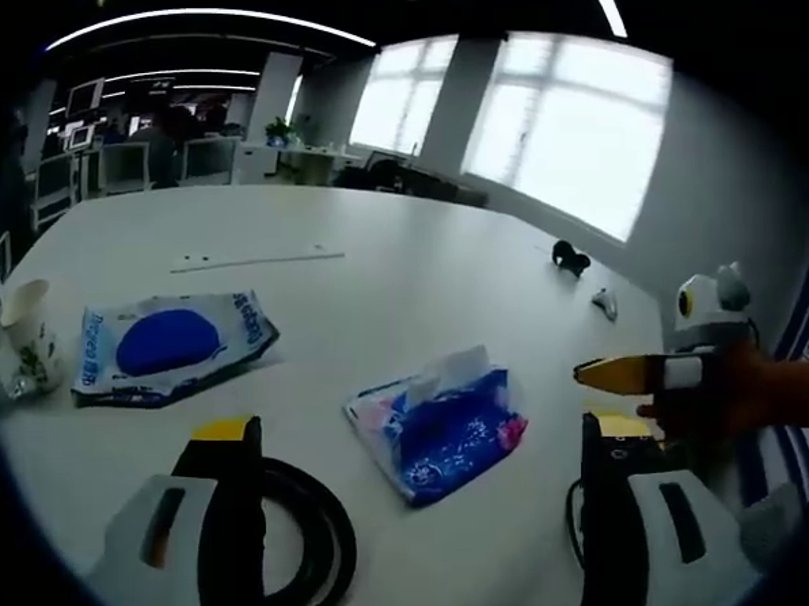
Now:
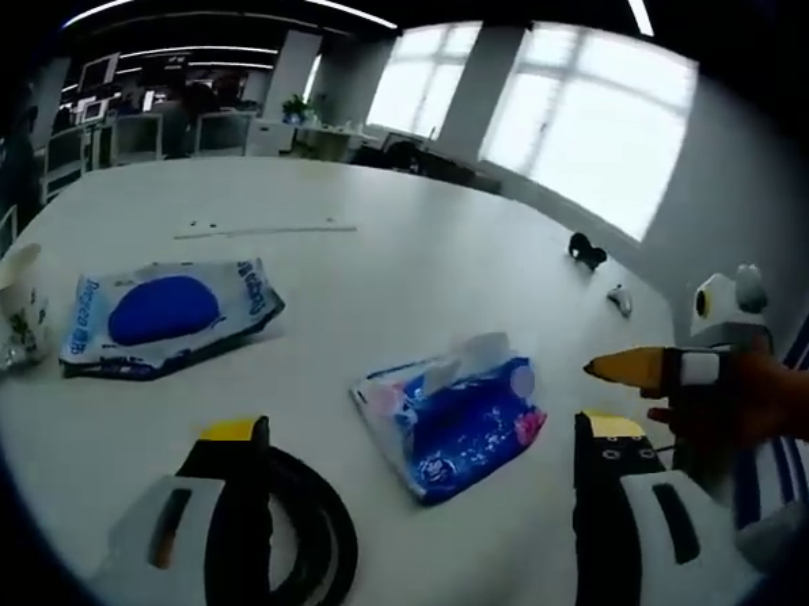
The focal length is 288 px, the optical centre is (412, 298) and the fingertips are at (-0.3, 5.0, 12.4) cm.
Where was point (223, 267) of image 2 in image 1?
[220, 299]
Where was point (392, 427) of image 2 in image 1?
[382, 439]
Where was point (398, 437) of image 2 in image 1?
[387, 447]
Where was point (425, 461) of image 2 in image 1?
[413, 468]
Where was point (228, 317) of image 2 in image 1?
[229, 347]
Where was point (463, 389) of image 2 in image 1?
[445, 401]
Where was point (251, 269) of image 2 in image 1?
[246, 300]
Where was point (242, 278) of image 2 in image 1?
[238, 309]
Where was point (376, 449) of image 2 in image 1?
[369, 459]
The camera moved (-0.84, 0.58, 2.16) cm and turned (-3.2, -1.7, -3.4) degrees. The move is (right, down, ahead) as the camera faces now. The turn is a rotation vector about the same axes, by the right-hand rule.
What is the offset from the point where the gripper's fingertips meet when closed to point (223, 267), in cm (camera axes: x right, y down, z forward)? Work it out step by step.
Same point in image 1: (220, 299)
Lens distortion: too large to triangulate
Depth ~ 24.5 cm
Right of the camera ~ -19.3 cm
Down from the camera ~ -3.1 cm
From the fingertips = (right, down, depth) - fingertips = (-19.3, -3.1, 24.5) - (-0.3, 5.0, 12.4) = (-19.0, -8.1, 12.1) cm
Would closing now pinch that exact spot? no
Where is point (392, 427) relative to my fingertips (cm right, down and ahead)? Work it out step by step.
Same point in image 1: (382, 439)
Lens distortion: too large to triangulate
Depth ~ 15.6 cm
Right of the camera ~ -1.2 cm
Down from the camera ~ 7.6 cm
From the fingertips = (right, down, depth) - fingertips = (-1.2, 7.6, 15.6) - (-0.3, 5.0, 12.4) = (-0.9, 2.6, 3.2) cm
Would closing now pinch that exact spot? no
